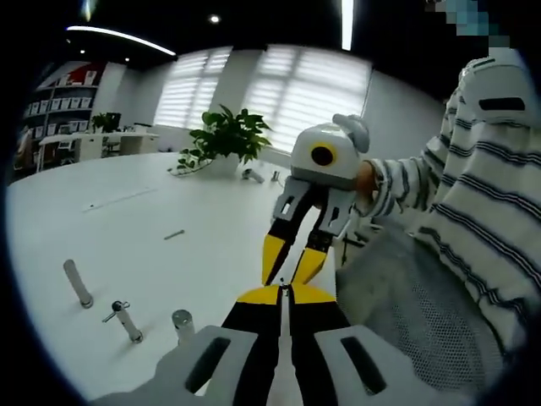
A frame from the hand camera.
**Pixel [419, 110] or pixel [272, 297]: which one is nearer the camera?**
pixel [272, 297]

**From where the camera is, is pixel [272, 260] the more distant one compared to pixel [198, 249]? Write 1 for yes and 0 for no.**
0

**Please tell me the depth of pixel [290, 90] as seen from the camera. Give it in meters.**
2.190

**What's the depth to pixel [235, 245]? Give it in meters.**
0.358

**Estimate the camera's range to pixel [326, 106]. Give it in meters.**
2.144

